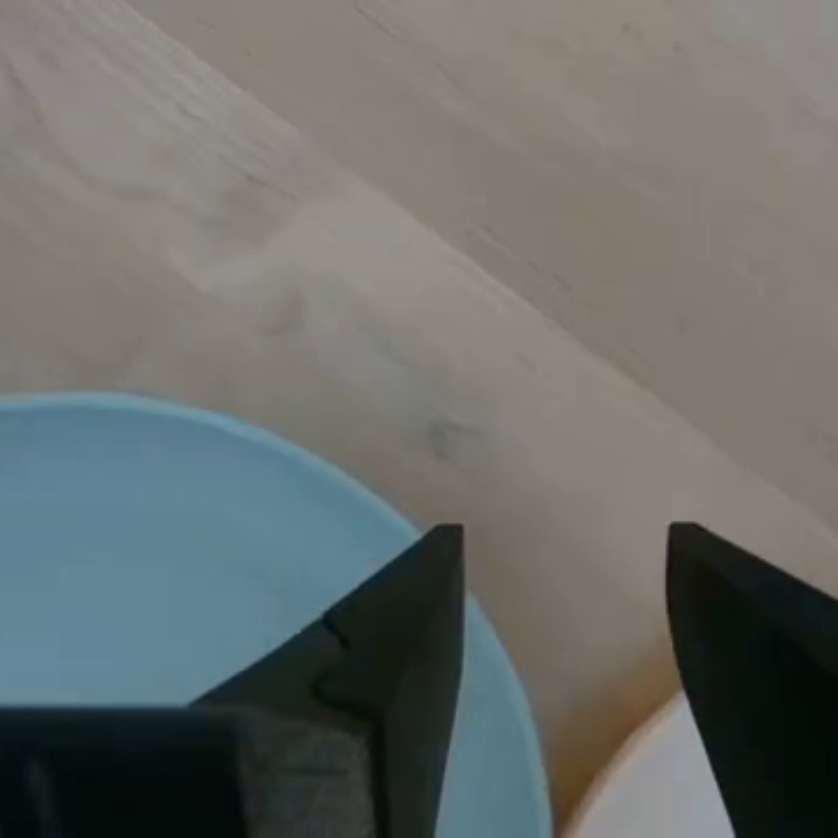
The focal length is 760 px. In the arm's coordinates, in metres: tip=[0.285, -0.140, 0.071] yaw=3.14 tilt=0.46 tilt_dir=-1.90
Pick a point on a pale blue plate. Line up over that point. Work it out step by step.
Pale blue plate: pixel (38, 548)
Going straight down, the gripper lands at: (484, 521)
Gap right in the image ≈ -0.098 m
Gap up in the image ≈ -0.005 m
Image right, in the arm's axes = (cos(yaw), sin(yaw)) = (cos(3.14), sin(3.14)) = (-1.000, 0.002)
Image up, in the arm's axes = (-sin(yaw), cos(yaw)) = (-0.002, -1.000)
Move = gap right × image right + gap up × image up = -0.098 × (-1.000, 0.002) + (-0.005) × (-0.002, -1.000) = (0.098, 0.005) m
Goal = tip + move = (0.285, -0.140) + (0.098, 0.005) = (0.383, -0.135) m
Length of the move = √(0.098² + 0.005²) = 0.098 m
Already lined up (within 0.02 m)? 0.098 ≥ 0.02, so no
